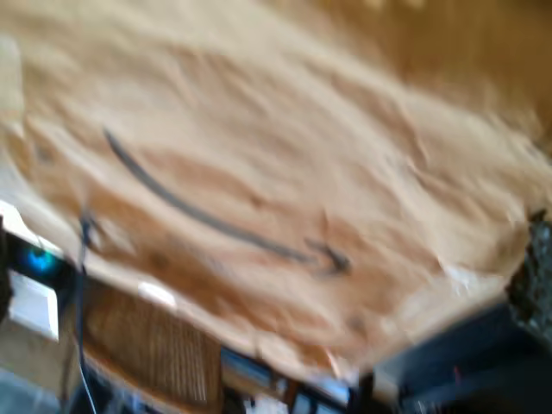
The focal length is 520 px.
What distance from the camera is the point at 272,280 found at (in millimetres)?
601

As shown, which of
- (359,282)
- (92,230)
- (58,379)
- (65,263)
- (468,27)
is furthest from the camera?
(58,379)

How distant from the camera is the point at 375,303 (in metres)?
0.566

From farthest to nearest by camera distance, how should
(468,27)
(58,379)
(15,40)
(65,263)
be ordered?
(58,379), (65,263), (15,40), (468,27)

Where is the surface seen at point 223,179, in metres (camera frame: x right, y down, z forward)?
(-0.047, -0.029, 0.491)

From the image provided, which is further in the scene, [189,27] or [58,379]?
[58,379]

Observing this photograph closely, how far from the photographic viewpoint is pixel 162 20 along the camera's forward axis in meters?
0.361

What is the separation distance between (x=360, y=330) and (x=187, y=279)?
0.221 meters

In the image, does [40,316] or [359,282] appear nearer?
[359,282]

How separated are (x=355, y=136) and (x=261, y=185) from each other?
116 mm

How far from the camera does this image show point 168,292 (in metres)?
0.673

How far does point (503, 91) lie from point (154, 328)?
145.4 centimetres

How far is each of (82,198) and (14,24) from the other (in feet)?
0.730

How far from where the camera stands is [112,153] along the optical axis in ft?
1.707

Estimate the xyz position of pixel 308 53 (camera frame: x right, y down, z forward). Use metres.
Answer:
(0.023, -0.103, 0.346)

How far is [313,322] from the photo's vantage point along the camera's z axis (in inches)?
25.19

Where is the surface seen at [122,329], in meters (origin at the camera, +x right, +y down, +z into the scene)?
(-0.451, 0.354, 1.576)

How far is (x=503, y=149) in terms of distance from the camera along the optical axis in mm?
359

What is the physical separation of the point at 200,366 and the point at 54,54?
4.428 ft

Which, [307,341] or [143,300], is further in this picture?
[143,300]

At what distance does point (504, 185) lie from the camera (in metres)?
0.382

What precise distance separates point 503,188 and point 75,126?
38.3 centimetres

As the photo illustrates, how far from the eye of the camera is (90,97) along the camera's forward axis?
46.6cm
